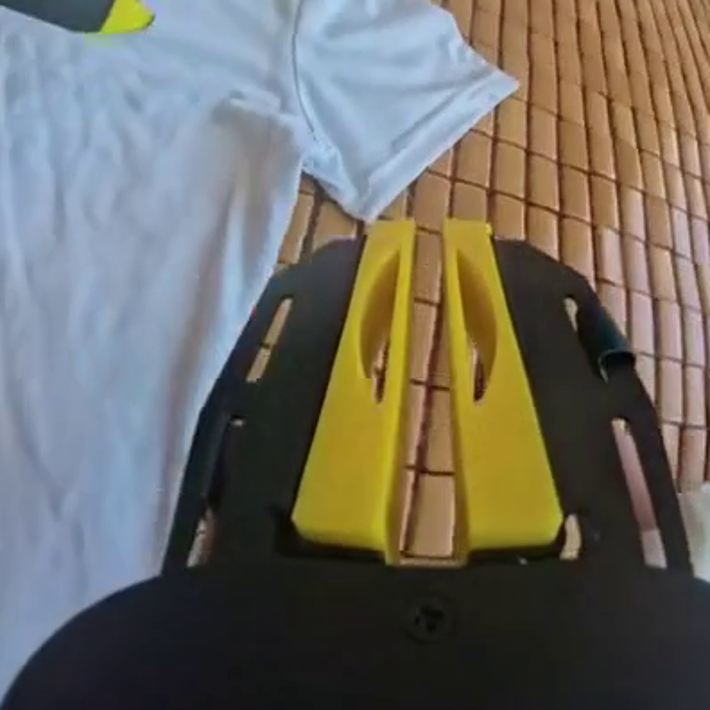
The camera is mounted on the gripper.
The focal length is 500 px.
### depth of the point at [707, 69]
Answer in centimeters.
34.4 centimeters.

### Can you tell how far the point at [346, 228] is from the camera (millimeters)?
240 millimeters.

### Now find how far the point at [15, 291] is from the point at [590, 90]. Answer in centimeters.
37.5 centimeters.

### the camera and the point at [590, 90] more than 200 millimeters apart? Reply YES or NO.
YES.

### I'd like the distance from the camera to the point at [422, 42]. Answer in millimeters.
263 millimeters.

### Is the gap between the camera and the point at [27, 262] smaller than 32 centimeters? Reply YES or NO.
YES.

